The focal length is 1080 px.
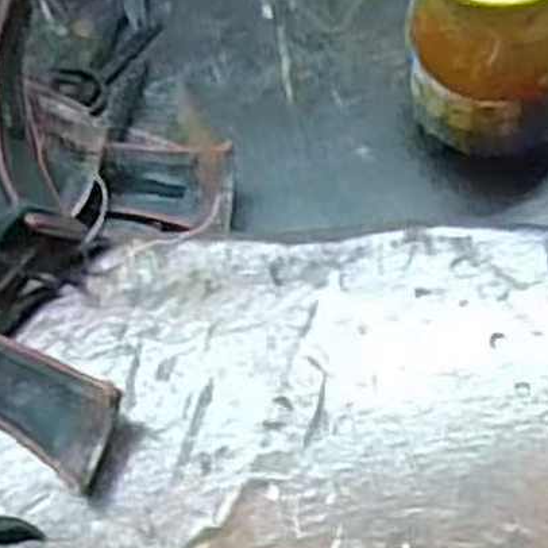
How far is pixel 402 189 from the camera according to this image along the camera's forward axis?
44.4 cm

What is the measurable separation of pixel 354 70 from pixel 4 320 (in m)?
0.183

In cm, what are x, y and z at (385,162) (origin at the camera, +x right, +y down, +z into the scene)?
(4.6, -4.6, 45.1)

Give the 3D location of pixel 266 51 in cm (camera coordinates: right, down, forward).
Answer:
(-0.3, -9.6, 48.2)

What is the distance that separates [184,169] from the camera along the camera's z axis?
446 mm

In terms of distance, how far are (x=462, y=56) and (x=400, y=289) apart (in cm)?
8.6

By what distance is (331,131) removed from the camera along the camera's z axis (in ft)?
1.512

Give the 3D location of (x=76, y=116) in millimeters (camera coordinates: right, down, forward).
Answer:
(-79, -63, 444)

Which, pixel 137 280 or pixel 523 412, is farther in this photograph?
pixel 137 280

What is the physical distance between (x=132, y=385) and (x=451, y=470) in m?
0.118

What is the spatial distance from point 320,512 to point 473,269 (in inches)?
4.22

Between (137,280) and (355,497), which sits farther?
(137,280)

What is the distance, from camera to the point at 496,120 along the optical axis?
404 mm

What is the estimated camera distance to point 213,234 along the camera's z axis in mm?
419

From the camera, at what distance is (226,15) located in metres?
0.494

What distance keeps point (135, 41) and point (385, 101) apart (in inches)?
4.56

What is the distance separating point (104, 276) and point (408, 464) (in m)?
0.137

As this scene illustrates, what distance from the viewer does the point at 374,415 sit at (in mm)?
378

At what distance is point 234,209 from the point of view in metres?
0.442

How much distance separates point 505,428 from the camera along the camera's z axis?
37.1 cm
